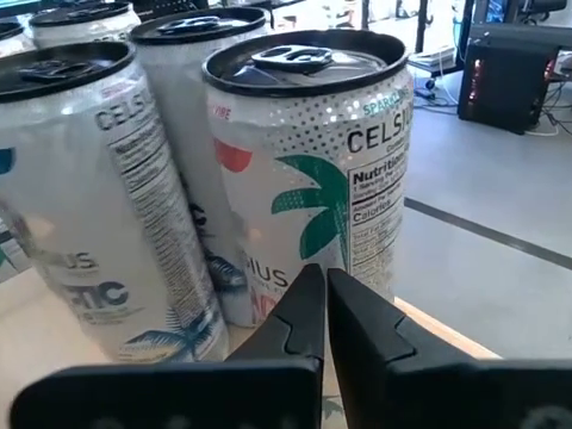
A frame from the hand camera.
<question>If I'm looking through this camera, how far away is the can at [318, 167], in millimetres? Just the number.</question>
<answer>102</answer>
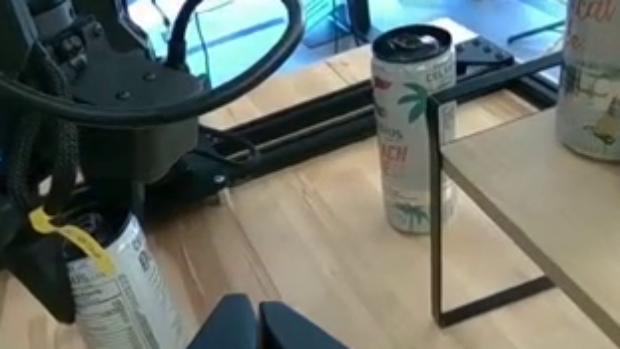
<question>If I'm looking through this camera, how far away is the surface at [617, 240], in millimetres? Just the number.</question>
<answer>306</answer>
